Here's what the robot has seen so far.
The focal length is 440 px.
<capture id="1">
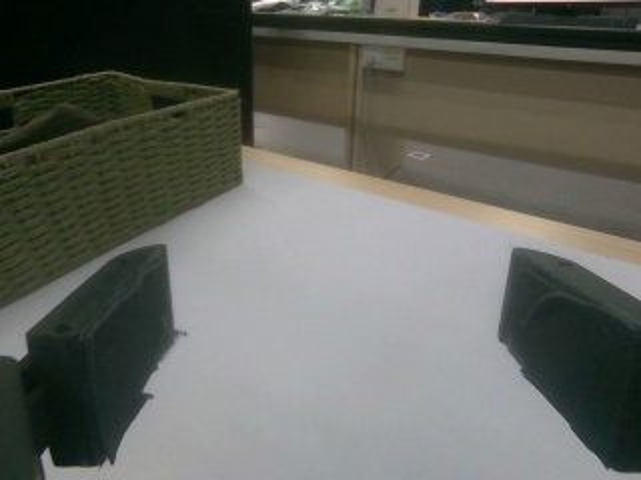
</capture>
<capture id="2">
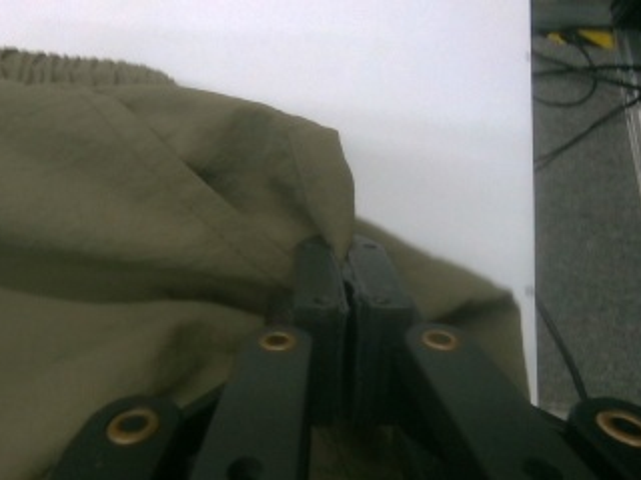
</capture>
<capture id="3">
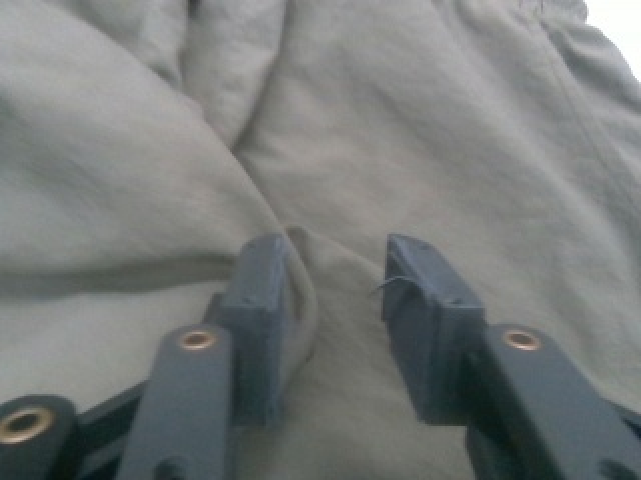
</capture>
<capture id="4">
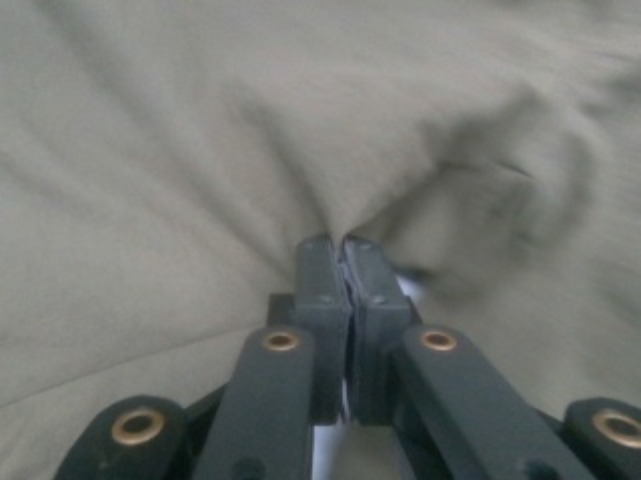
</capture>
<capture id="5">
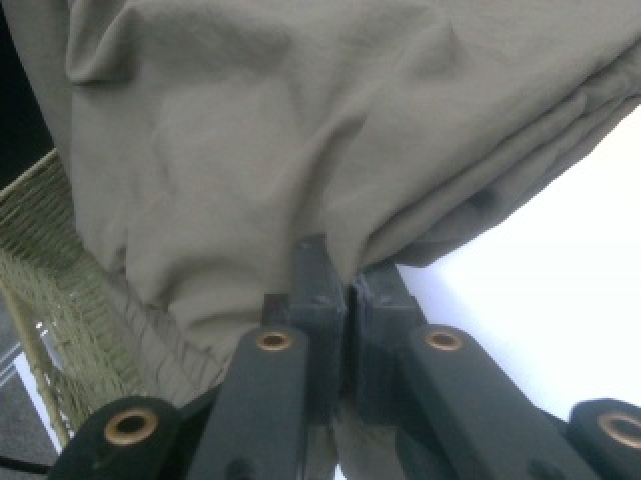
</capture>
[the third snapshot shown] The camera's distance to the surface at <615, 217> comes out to 21.2 cm.
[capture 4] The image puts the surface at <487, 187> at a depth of 11.7 cm.
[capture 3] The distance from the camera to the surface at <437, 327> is 7.7 cm.
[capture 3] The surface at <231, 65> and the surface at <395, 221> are 10.5 cm apart.
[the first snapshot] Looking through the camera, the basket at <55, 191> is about 34.8 cm away.
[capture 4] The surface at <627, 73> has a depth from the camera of 13.9 cm.
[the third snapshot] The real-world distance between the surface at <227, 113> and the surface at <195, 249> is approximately 8.1 cm.
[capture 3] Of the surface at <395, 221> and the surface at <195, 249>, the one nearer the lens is the surface at <195, 249>.
